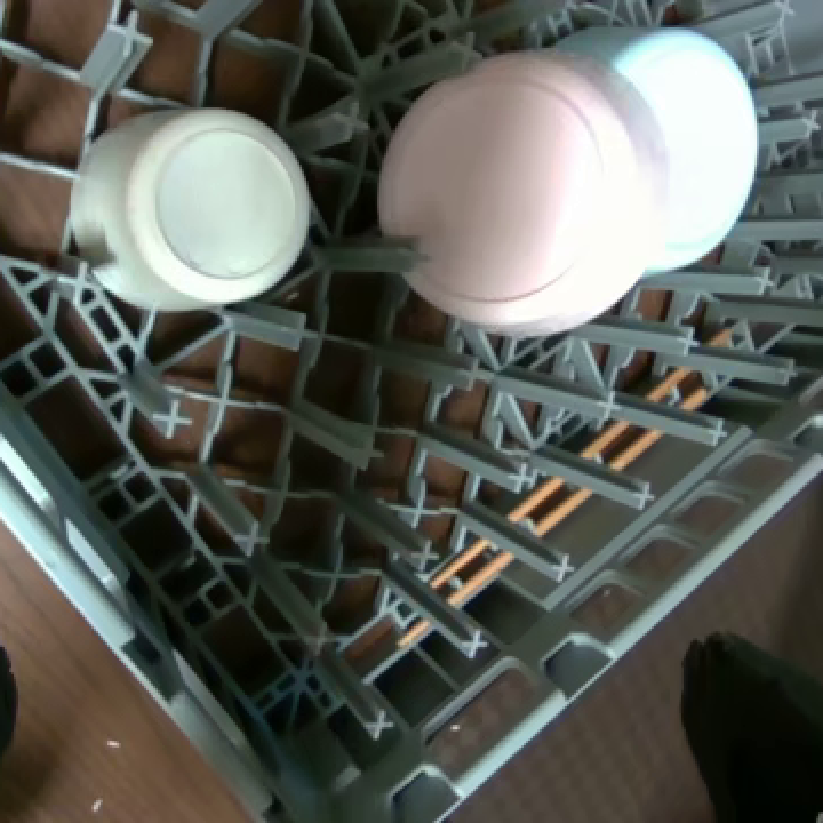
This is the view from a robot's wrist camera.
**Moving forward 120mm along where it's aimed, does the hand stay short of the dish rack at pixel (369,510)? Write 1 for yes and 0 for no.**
1

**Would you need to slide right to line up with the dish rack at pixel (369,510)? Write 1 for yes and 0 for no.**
1

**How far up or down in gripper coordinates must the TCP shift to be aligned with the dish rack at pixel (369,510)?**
down: 130mm

